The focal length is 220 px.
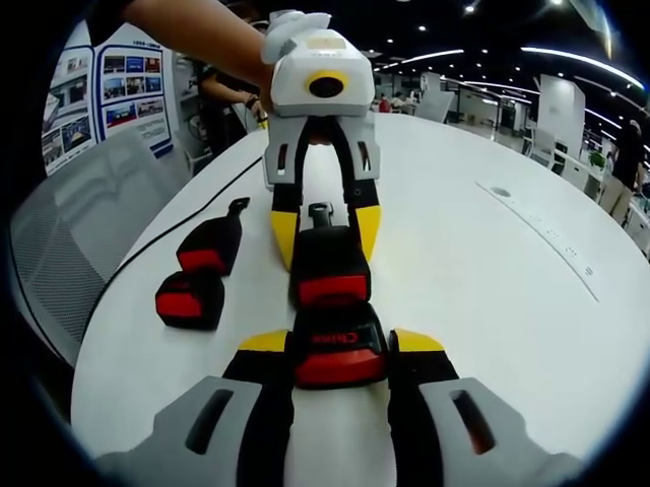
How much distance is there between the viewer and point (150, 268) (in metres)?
0.184

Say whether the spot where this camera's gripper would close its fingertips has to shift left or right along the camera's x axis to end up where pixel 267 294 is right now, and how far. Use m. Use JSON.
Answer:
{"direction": "left", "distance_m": 0.053}

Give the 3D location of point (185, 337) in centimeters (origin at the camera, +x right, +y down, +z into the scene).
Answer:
(-11.0, 7.4, 12.3)

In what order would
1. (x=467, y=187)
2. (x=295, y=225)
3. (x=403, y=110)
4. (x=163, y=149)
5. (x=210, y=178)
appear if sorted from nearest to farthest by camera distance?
1. (x=295, y=225)
2. (x=467, y=187)
3. (x=210, y=178)
4. (x=163, y=149)
5. (x=403, y=110)

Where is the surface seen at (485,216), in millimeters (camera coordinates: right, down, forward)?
(208, -32, 235)

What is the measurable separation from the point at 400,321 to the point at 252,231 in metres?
0.178

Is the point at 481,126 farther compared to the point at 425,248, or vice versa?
the point at 481,126

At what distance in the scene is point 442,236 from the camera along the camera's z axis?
0.673 ft

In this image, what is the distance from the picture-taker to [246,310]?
146mm

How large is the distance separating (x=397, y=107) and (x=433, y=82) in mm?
1993

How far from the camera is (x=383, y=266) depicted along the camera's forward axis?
17.8 cm

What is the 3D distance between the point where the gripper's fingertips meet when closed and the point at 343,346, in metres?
0.029

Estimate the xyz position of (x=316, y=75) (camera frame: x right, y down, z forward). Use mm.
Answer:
(-9, -102, 105)

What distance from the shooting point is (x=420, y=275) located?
0.545 feet

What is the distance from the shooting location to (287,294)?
159 mm

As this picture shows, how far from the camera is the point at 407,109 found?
4077 mm

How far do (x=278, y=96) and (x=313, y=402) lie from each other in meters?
0.187

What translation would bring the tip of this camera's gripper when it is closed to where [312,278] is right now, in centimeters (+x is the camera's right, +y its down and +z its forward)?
(-1.5, -3.8, 0.4)

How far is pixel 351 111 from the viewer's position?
0.455 feet

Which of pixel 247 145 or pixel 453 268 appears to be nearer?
pixel 453 268

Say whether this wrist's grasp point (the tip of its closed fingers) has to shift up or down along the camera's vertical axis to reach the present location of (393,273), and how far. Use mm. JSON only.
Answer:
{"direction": "up", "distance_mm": 34}

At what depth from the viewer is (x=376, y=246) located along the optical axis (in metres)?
0.200

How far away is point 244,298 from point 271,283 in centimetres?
2.6

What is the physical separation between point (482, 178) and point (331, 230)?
36.4cm

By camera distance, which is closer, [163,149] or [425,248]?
[425,248]

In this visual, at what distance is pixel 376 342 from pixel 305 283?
5.5cm

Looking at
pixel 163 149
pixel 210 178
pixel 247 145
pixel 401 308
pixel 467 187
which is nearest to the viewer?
pixel 401 308
